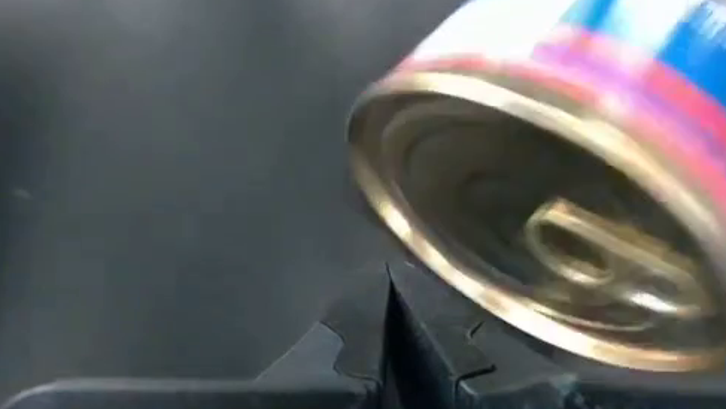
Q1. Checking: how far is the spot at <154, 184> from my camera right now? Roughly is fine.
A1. Around 6in

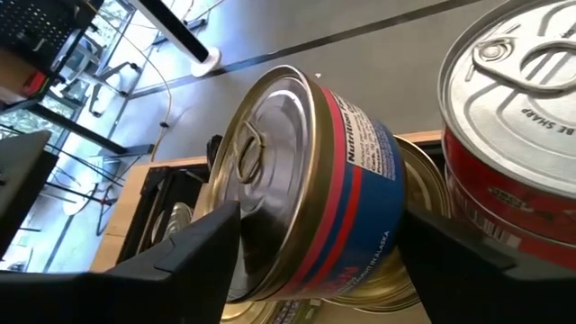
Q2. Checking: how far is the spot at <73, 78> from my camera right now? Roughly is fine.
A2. Around 107in

